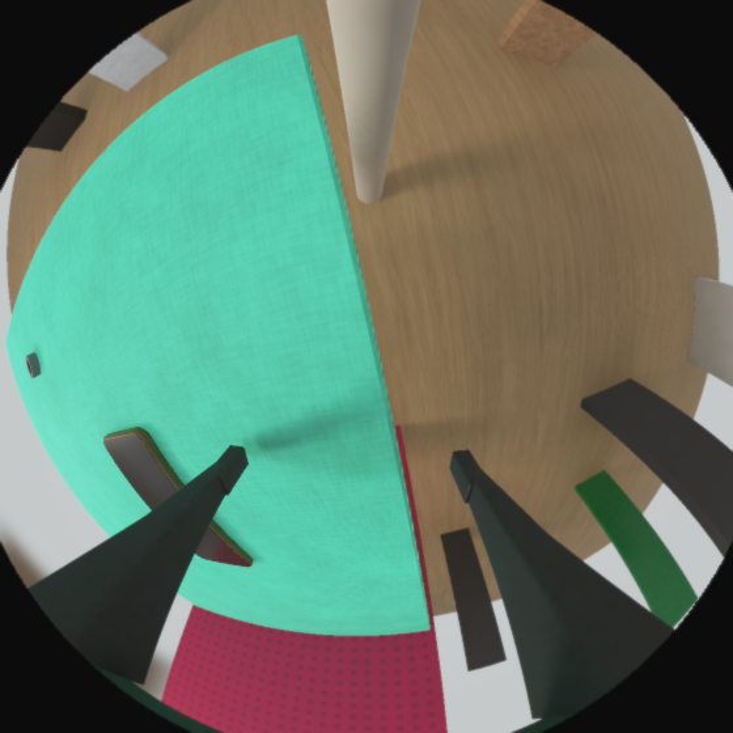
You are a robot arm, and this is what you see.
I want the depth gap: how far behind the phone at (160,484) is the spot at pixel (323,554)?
1.2 inches
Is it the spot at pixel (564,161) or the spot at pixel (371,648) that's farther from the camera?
the spot at pixel (564,161)
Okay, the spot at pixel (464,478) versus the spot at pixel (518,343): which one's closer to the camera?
the spot at pixel (464,478)
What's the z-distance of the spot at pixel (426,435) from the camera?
43.4 inches
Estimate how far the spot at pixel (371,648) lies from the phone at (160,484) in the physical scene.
21.6 inches
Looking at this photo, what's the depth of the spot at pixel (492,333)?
36.7 inches
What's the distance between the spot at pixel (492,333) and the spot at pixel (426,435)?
21.2 inches
